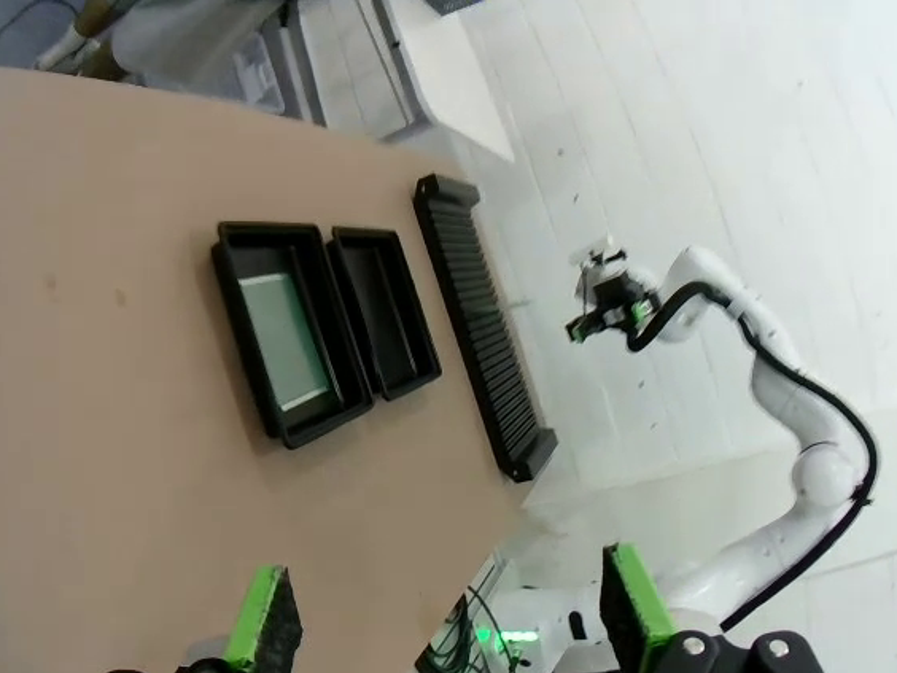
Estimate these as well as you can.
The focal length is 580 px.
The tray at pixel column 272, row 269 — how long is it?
18.7 cm
